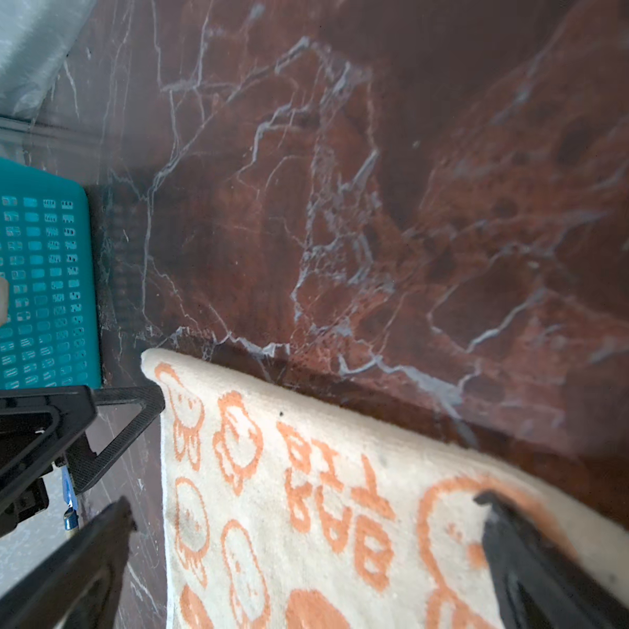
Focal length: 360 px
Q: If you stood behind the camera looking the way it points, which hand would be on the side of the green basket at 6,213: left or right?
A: left
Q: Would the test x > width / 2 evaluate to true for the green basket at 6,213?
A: no
